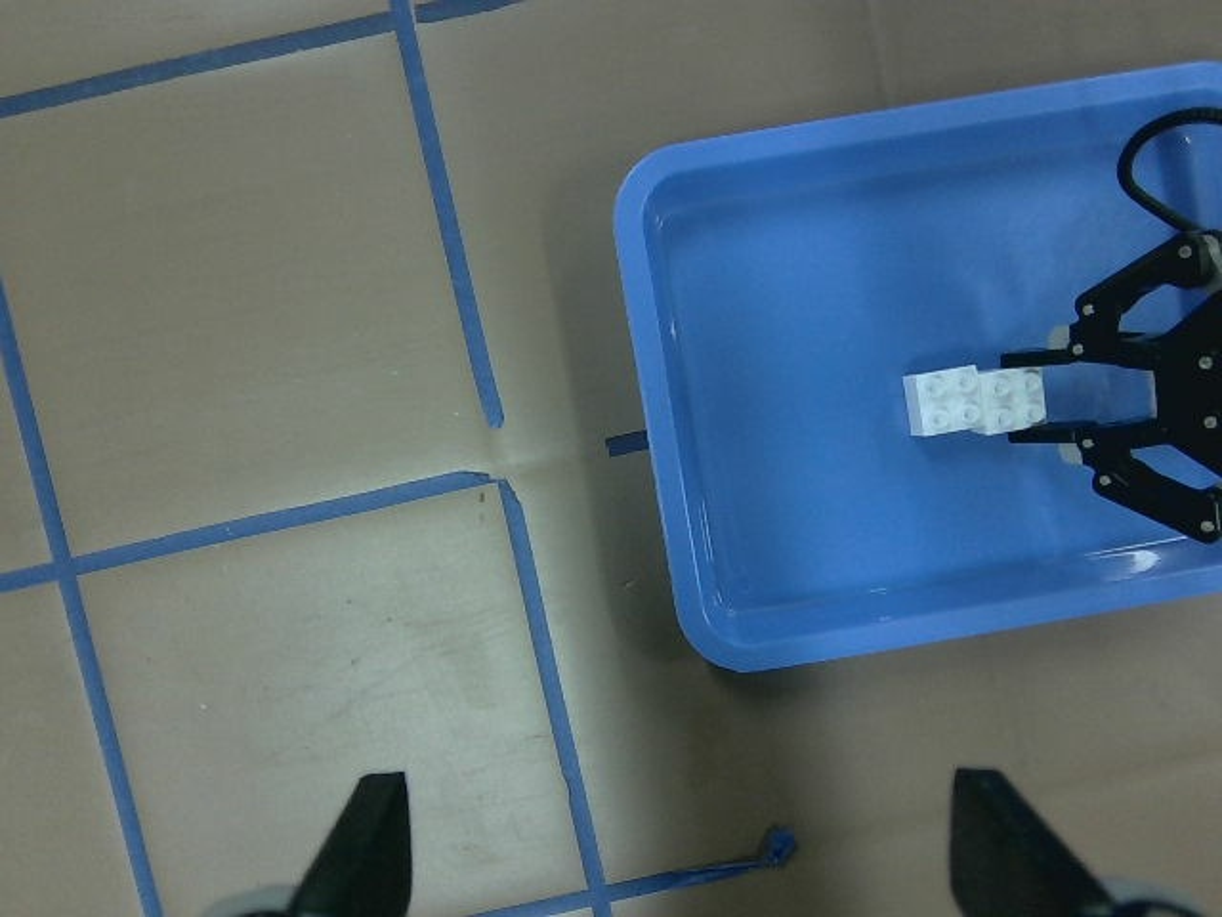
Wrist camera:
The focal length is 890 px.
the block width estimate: 3.4 centimetres
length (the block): 6.9 centimetres
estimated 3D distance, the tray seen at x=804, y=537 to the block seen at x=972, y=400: 11.1 centimetres
